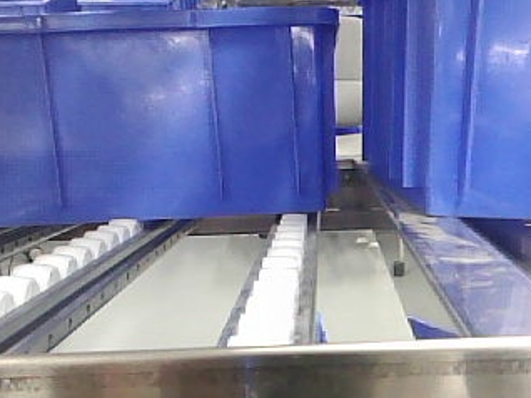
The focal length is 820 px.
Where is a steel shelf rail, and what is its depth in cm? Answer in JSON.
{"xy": [50, 316], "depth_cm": 44.0}
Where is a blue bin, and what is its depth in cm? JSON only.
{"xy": [79, 116], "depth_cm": 68.5}
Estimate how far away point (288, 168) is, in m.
0.718
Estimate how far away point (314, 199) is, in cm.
73.6
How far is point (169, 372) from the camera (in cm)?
21.2
